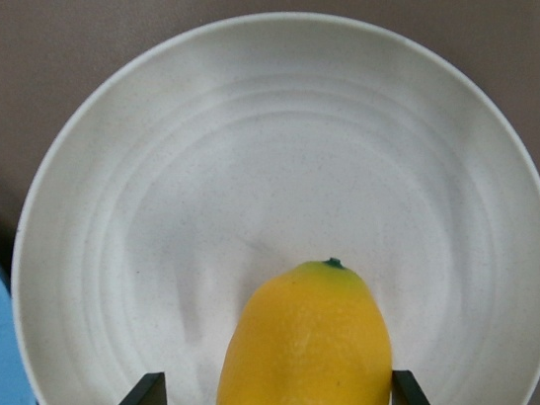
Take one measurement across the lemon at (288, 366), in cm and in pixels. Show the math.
Physical span ≈ 6.1 cm
Opposite edges: (223, 366), (390, 366)
Span in the image = 390 - 223 = 167 px
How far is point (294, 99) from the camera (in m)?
0.159
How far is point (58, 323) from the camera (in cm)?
15.6
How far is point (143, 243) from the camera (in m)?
0.168
